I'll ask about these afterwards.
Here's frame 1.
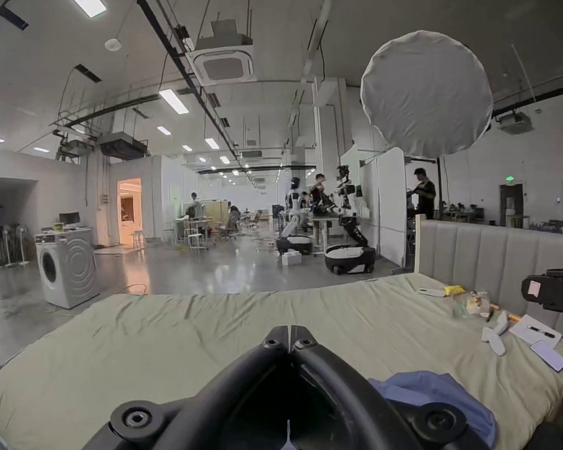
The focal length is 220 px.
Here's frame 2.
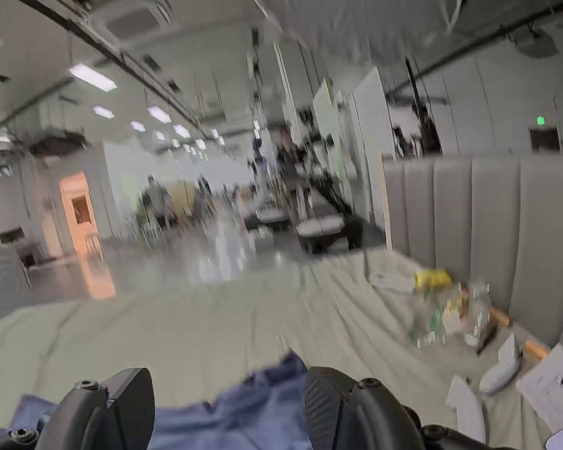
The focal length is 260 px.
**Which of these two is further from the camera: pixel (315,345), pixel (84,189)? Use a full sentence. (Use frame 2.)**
Seen from the camera, of pixel (315,345) and pixel (84,189) the further one is pixel (84,189).

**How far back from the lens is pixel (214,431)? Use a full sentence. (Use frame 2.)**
In camera coordinates, pixel (214,431) has a depth of 1.0 feet.

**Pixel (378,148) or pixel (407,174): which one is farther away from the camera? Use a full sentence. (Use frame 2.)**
As for pixel (378,148) and pixel (407,174), the farther away is pixel (378,148).

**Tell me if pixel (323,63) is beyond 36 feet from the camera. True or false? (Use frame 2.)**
false

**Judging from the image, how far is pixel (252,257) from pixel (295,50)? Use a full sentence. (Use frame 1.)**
A straight line from pixel (252,257) to pixel (295,50) would be 17.4 feet long.

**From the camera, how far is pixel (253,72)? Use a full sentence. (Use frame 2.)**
As far as I can tell, pixel (253,72) is 21.9 feet from the camera.

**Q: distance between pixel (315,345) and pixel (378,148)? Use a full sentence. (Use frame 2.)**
Pixel (315,345) and pixel (378,148) sit about 9.1 feet from each other.

